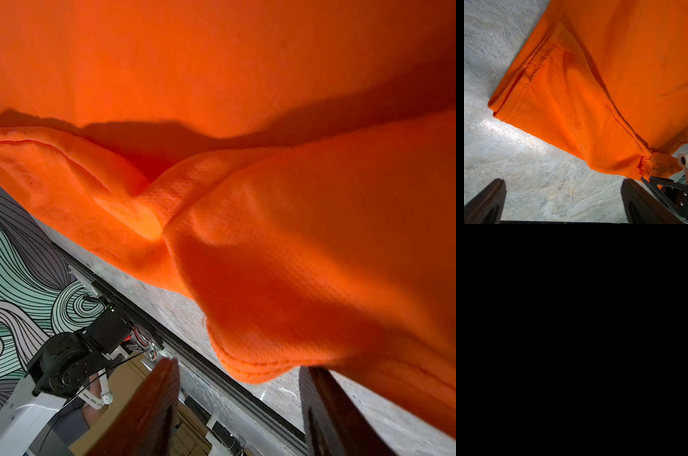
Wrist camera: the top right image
Follow the gripper's pointing line: does it get within 50 millimetres of the shirt at pixel x=609, y=77? Answer in JSON.
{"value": false}
How far does the TCP still need to travel forward to reach the level of the shirt at pixel x=609, y=77 in millimeters? Answer in JSON.
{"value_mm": 127}
